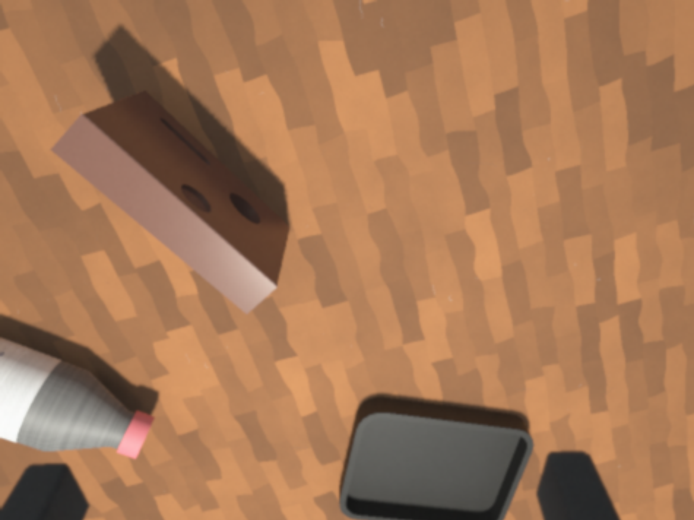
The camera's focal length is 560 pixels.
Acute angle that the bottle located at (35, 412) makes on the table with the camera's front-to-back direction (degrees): 60
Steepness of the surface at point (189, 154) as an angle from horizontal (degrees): 88
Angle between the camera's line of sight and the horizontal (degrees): 67
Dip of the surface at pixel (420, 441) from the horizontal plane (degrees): 0
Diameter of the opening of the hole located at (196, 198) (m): 0.02
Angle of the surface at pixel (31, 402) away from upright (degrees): 52
